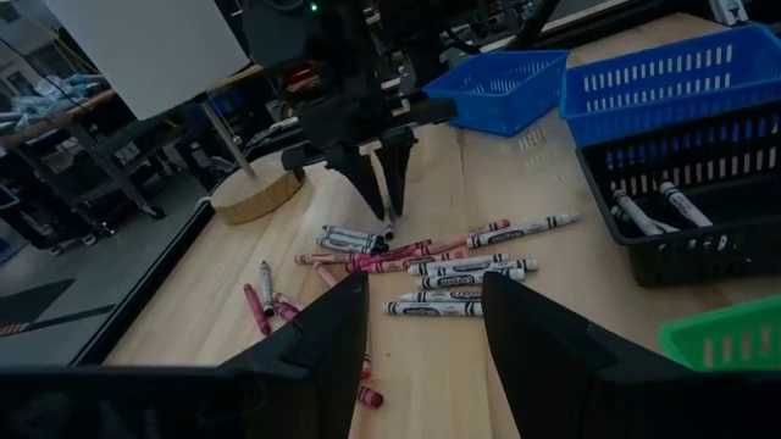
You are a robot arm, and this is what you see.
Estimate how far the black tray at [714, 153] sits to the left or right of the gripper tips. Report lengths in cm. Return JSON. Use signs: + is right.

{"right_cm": 21.3}

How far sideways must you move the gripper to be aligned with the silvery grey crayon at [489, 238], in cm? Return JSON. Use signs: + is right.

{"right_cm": 6.8}

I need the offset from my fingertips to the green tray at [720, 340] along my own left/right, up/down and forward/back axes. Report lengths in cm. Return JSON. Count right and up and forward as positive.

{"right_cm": 12.3, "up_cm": -4.5, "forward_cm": 3.8}

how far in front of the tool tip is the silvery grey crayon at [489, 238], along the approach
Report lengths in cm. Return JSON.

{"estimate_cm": 20.3}

